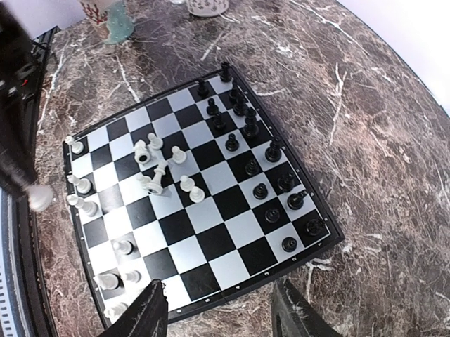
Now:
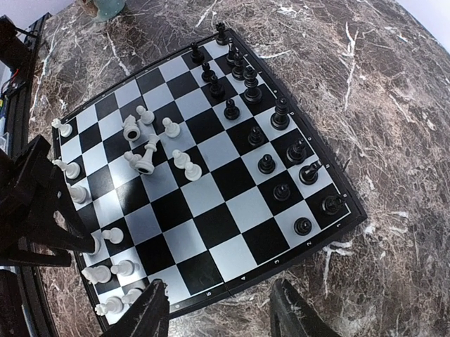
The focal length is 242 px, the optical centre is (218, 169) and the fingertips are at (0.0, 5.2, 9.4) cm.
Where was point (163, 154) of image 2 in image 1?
[170, 178]
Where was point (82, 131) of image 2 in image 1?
[93, 150]
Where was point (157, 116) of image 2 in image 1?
[166, 142]
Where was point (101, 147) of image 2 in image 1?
[112, 167]
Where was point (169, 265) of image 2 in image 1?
[172, 275]
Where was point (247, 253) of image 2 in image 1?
[241, 265]
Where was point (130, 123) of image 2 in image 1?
[141, 148]
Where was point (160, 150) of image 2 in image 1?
[168, 174]
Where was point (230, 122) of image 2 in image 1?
[230, 153]
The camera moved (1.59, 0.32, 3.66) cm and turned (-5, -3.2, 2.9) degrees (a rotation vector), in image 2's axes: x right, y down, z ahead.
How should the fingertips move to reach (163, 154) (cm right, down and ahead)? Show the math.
Same point in image 1: (170, 178)
Lens distortion: small
With the camera's turn undone = (170, 178) rotated by (5, 3.2, -2.9) degrees = (184, 159)
Parallax in x = 184 - 163 = 21 px
Pixels from centre = 184 - 218 = -34 px
Depth = (focal length · move right - pixels from centre · move ahead) / parallax = (242 · 1.59 - (-34) · 3.66) / 21 = (384.78 - (-124.44)) / 21 = 509.22 / 21 = 24.2 cm
Right of the camera ≈ -5.7 cm
Down from the camera ≈ -1.5 cm
From the fingertips = (right, down, depth) - fingertips = (-5.7, -1.5, 24.2) - (0.0, 5.2, 9.4) = (-5.7, -6.7, 14.8) cm
Between the fingers? no
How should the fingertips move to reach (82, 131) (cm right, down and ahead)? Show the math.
Same point in image 1: (93, 150)
Lens distortion: too large to triangulate
Depth ≈ 26.6 cm
Right of the camera ≈ -17.0 cm
Down from the camera ≈ -4.7 cm
From the fingertips = (right, down, depth) - fingertips = (-17.0, -4.7, 26.6) - (0.0, 5.2, 9.4) = (-17.0, -9.9, 17.2) cm
Between the fingers? no
